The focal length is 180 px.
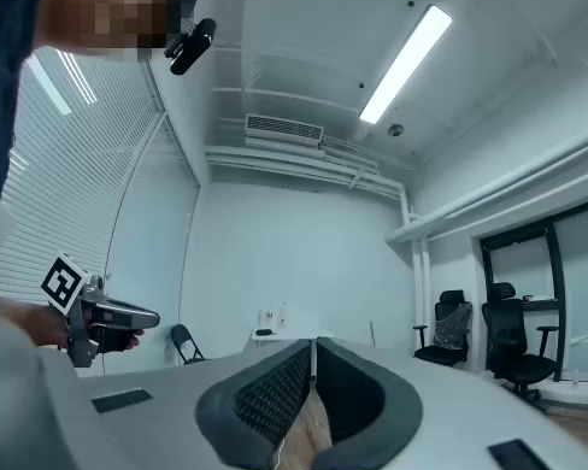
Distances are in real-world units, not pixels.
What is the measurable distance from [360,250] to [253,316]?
1786mm

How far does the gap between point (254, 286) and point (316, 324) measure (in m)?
0.940

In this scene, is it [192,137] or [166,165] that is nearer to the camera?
[166,165]

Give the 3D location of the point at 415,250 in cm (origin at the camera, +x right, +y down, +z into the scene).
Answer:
(188.3, 21.6, 245.9)

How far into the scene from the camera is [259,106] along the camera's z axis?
2237mm

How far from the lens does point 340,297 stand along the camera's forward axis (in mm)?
2356

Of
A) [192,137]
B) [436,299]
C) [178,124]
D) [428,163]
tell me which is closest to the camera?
[178,124]

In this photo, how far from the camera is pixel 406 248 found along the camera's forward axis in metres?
2.817

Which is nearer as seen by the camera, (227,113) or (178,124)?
(178,124)

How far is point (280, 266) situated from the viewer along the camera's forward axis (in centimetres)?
233.9

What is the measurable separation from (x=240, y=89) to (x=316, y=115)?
1082 mm

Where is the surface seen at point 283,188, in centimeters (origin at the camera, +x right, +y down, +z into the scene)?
(-15.9, -69.7, 271.0)

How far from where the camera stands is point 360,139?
236.0cm

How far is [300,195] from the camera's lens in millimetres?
2724

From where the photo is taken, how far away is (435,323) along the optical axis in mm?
1809

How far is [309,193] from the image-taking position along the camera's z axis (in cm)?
276.3

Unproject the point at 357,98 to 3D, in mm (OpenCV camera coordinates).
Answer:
(759, -1769, 1954)

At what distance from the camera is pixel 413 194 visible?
2612 millimetres

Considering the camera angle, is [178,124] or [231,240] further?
[231,240]

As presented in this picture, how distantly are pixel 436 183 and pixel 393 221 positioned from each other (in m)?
0.983

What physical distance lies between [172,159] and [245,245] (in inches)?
50.51

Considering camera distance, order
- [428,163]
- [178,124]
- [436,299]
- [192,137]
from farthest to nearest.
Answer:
[428,163] > [436,299] > [192,137] > [178,124]

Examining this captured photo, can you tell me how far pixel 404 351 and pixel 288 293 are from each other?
2134 millimetres
